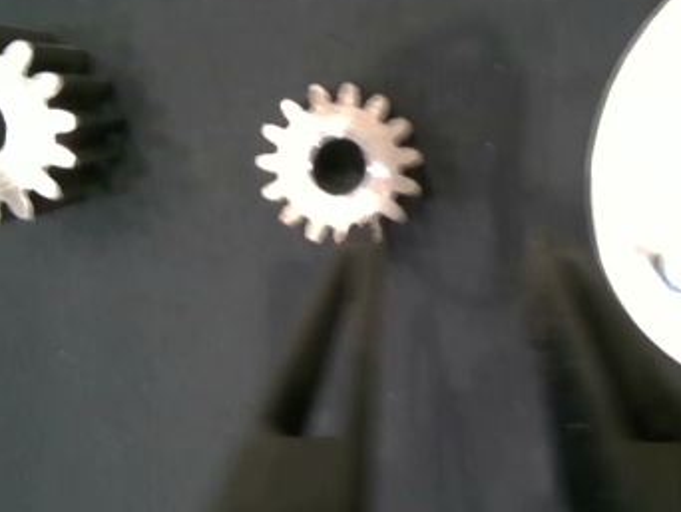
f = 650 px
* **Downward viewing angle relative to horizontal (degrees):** 75
